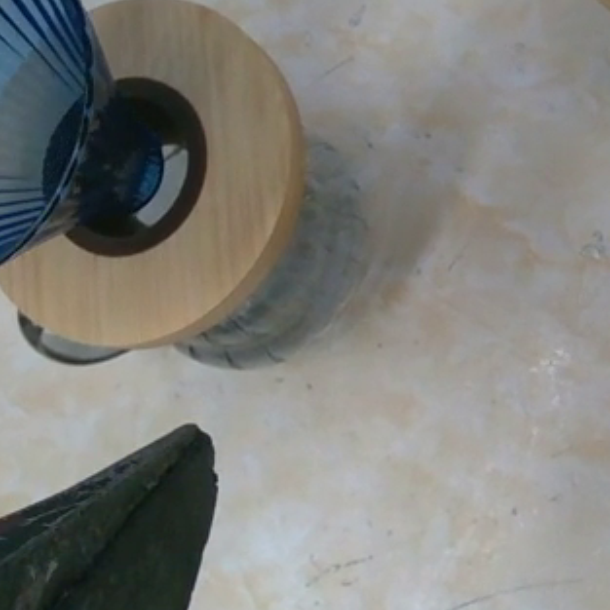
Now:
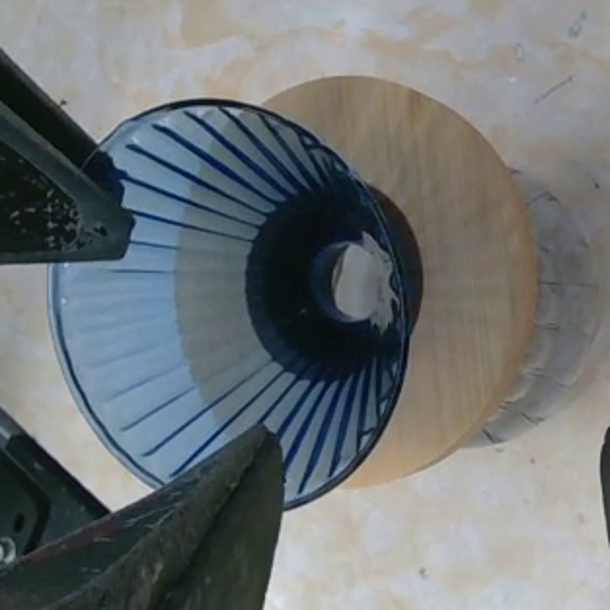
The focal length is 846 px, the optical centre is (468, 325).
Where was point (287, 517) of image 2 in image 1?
[70, 464]
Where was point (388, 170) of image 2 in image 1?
[179, 70]
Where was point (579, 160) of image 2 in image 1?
[356, 125]
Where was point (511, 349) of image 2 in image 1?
[279, 212]
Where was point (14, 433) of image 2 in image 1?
out of view
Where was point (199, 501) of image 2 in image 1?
on the gripper
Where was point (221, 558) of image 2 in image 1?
on the gripper
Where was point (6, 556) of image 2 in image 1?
out of view
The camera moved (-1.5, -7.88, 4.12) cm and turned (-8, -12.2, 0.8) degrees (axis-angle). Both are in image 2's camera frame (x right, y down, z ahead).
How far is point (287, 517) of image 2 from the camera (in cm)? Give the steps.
Match in image 1: (70, 464)
Lens distortion: small
Without the rotation = (70, 464) rotated by (8, 12.2, -0.8) degrees = (277, 343)
Shift in y = 343 - 517 = -174 px
Pixels from centre = 343 - 325 = 18 px
Depth = (focal length × move down - pixels from centre × move ahead) / shift = (846 × (-7.88) - 18 × 4.12) / (-174) = (-6666.48 - 74.16) / (-174) = -6740.64 / (-174) = 38.7 cm
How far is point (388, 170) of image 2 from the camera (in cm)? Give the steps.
Match in image 1: (179, 70)
Lens distortion: small
Without the rotation = (179, 70) rotated by (8, 12.2, -0.8) degrees = (355, -46)
Shift in y = -46 - 170 = -216 px
Pixels from centre = -46 - 325 = -371 px
Depth = (focal length × move down - pixels from centre × move ahead) / shift = (846 × (-7.88) - (-371) × 4.12) / (-216) = (-6666.48 - (-1528.52)) / (-216) = -5137.96 / (-216) = 23.8 cm
